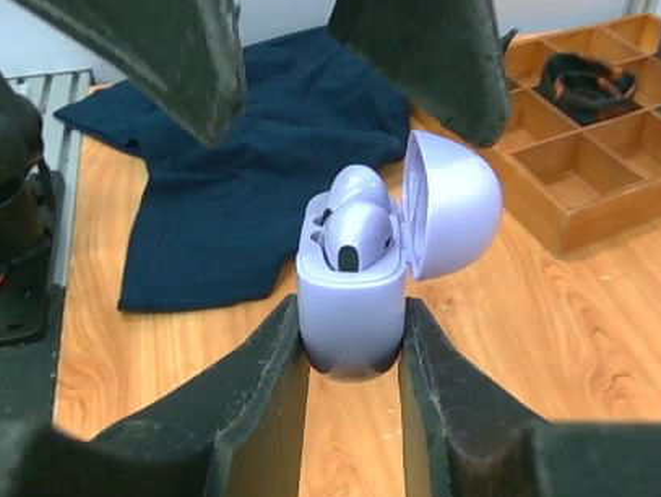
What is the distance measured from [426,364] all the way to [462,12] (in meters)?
0.108

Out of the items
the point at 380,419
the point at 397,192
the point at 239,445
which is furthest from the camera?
the point at 397,192

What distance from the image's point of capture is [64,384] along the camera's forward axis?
438mm

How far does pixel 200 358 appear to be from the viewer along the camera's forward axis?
0.450m

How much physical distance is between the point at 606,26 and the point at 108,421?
67.7 cm

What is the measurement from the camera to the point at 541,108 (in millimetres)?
595

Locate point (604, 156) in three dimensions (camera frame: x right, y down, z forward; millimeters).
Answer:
(242, -81, 536)

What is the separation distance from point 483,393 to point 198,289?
415 millimetres

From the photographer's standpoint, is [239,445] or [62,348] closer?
[239,445]

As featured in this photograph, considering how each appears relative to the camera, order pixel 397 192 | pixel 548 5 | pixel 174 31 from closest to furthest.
pixel 174 31, pixel 397 192, pixel 548 5

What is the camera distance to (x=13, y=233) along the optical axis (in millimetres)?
489

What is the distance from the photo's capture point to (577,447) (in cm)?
3.3

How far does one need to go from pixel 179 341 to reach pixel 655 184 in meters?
0.396

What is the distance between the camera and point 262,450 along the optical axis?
0.087m

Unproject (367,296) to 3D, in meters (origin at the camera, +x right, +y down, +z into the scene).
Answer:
(0.007, 0.008, 0.110)

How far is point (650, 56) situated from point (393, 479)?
543 millimetres

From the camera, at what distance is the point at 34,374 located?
444 mm

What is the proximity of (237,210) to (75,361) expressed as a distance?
0.587 ft

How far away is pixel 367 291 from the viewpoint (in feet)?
0.359

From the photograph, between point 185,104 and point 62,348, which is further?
point 62,348

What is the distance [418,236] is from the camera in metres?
0.112

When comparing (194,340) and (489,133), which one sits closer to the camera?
(489,133)

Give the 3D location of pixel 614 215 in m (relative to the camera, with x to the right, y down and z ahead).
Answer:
(0.235, -0.027, 0.502)
